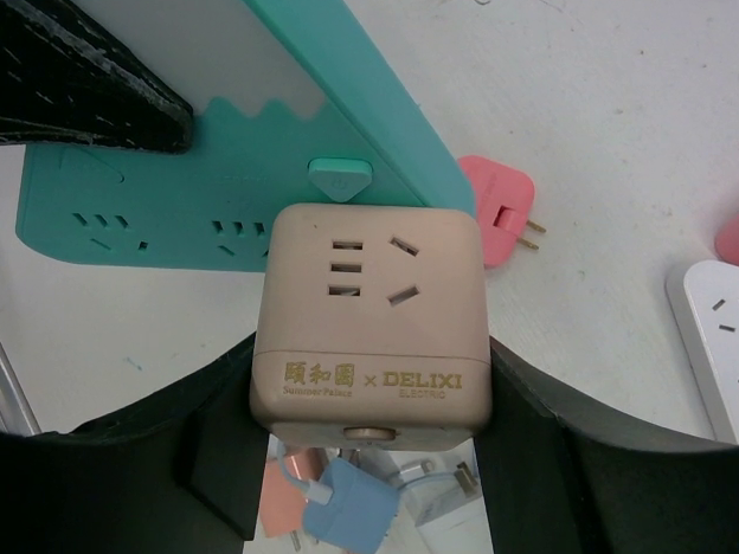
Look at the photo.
Is the beige cube plug at pixel 370,324 farther from the camera than the blue plug at pixel 349,513, or is it the other way around?

Probably the blue plug.

Estimate the true distance between the spot at 283,59 and the spot at 342,436. A rough figure will do.

Roughly 3 inches.

distance camera the spot at 479,158
A rough figure will do.

Close to 12 inches.

